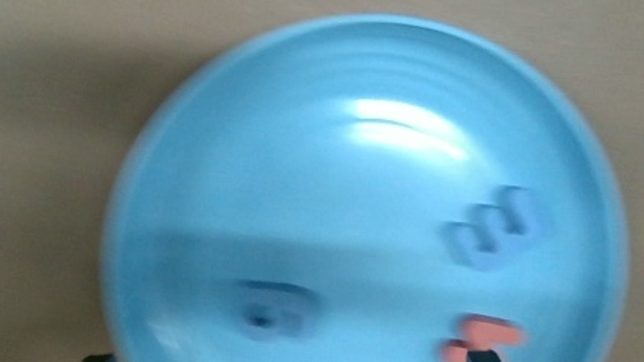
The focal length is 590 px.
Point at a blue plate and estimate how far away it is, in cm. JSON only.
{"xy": [367, 200], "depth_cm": 24.1}
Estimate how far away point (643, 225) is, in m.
0.254
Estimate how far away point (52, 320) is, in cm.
24.5
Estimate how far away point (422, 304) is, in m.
0.247
